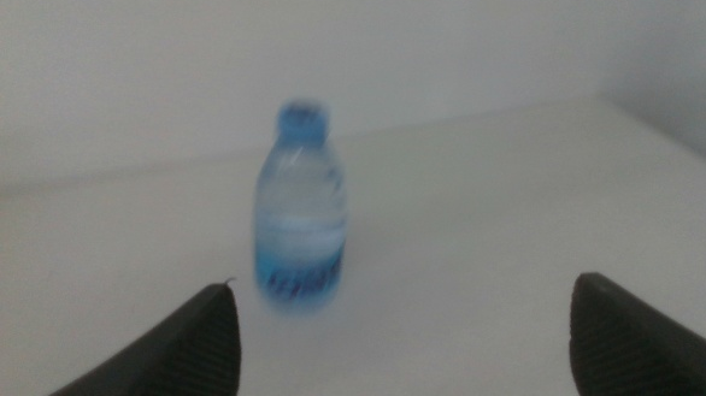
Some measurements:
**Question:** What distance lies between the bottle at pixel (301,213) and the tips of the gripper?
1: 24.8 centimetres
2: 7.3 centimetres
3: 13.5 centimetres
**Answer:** 1

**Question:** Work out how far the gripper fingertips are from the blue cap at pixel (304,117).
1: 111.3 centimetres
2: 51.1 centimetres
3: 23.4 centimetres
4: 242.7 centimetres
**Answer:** 3

